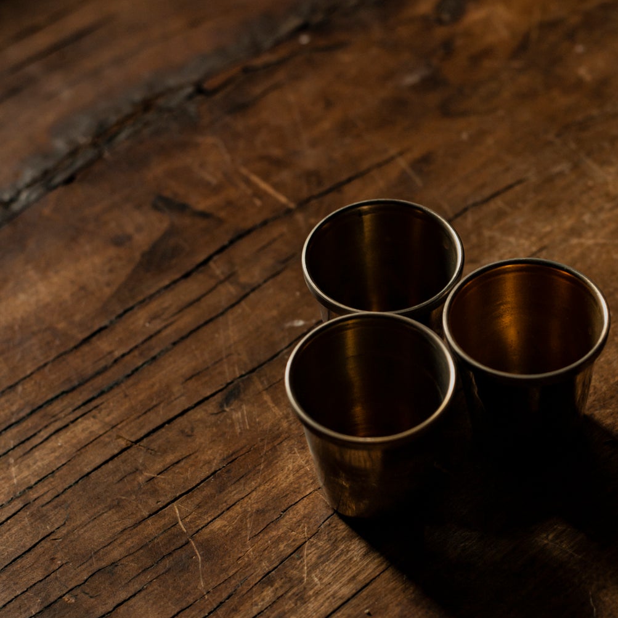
> How far are point <427, 120> and the brass shot glass near <369, 407> from each other (m)?
0.124
> closest to cam between point <284, 199> and the shot glass rim near <385, 437>?
shot glass rim near <385, 437>
> Quick one: depth of the brass shot glass near <369, 407> (m)?
0.398
